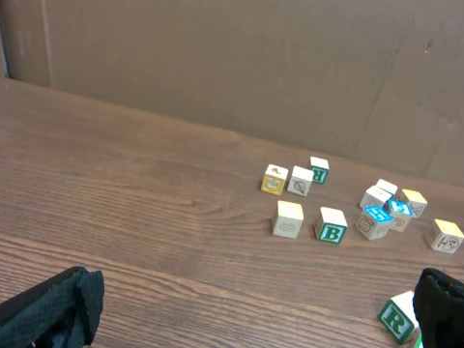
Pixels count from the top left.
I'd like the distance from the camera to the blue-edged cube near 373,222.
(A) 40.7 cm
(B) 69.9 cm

A

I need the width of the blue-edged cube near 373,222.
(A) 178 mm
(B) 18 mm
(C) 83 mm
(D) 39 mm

D

